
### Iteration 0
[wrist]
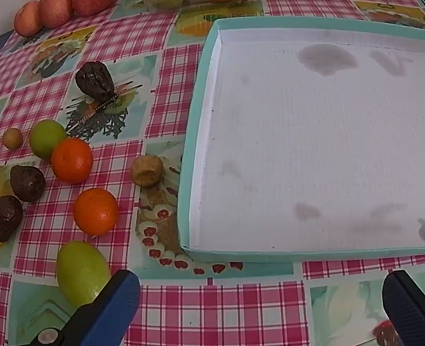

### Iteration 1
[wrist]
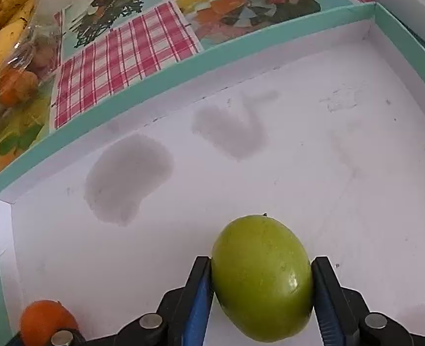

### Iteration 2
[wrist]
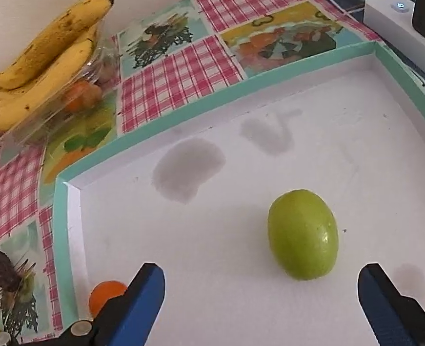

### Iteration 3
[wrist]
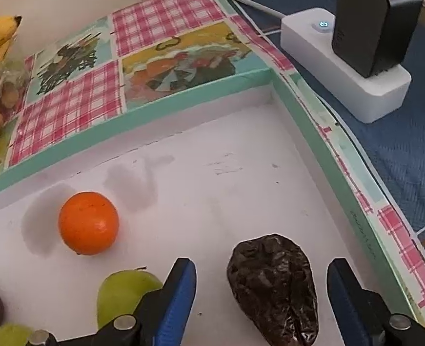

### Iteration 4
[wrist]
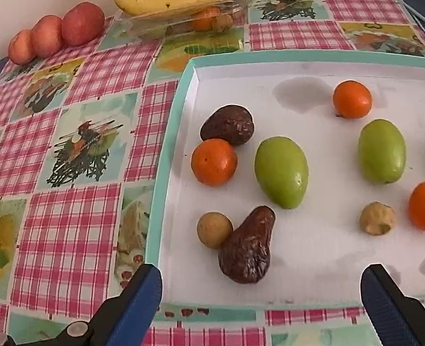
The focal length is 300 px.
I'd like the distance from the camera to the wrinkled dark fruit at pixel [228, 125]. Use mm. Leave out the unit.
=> 234
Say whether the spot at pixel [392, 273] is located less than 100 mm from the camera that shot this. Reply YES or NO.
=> NO
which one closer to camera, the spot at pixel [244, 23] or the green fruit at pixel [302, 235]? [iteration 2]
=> green fruit at pixel [302, 235]
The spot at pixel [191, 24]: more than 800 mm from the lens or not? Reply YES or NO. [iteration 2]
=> NO
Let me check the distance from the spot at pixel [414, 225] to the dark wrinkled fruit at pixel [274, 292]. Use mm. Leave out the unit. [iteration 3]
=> 99
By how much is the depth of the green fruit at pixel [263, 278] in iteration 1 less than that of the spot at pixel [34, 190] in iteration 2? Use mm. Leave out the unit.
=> 200
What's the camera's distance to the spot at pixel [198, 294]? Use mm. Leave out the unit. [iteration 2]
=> 184
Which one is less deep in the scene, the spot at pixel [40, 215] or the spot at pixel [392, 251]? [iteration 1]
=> spot at pixel [392, 251]
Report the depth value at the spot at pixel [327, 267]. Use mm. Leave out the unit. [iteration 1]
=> 98
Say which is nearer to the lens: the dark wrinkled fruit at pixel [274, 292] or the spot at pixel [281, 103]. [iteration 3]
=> dark wrinkled fruit at pixel [274, 292]
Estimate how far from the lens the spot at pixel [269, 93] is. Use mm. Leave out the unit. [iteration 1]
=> 162
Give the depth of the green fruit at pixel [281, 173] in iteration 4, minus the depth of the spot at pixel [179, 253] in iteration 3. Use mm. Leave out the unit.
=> 43
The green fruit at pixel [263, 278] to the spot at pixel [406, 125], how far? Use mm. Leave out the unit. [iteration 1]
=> 114
